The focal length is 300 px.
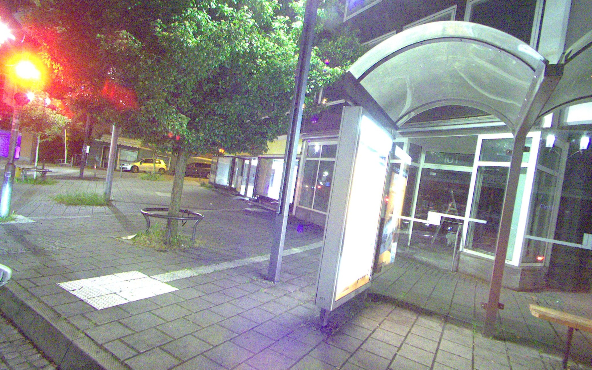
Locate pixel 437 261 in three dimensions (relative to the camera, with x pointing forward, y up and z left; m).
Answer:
(7.18, -1.55, -3.32)

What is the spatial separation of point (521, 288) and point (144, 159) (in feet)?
98.5

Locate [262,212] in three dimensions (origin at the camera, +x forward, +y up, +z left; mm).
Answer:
(12874, -772, 1455)

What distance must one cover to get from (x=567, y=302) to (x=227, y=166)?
20243mm

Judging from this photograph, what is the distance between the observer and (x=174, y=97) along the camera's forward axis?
5.58 meters

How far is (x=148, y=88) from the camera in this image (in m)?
4.36

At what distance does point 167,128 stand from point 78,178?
1683cm

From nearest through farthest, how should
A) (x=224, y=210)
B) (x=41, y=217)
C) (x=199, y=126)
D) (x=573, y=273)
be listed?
(x=199, y=126) < (x=573, y=273) < (x=41, y=217) < (x=224, y=210)

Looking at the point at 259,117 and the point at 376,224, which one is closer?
the point at 376,224

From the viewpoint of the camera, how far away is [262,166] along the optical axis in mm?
15792

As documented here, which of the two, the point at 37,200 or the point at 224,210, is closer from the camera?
the point at 37,200

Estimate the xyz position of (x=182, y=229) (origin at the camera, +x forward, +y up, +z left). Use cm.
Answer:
(679, -77, 255)

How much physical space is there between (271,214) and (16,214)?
7782 millimetres

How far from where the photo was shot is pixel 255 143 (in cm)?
644

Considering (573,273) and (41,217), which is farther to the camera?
(41,217)

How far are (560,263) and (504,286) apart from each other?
1503 millimetres

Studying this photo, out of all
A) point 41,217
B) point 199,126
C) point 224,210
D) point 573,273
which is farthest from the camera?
point 224,210

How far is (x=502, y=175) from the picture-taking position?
1194 cm

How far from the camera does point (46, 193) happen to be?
10.6m

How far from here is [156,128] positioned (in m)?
4.75

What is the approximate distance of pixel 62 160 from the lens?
85.5 feet

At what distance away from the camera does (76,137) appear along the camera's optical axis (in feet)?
86.0

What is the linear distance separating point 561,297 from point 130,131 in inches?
329
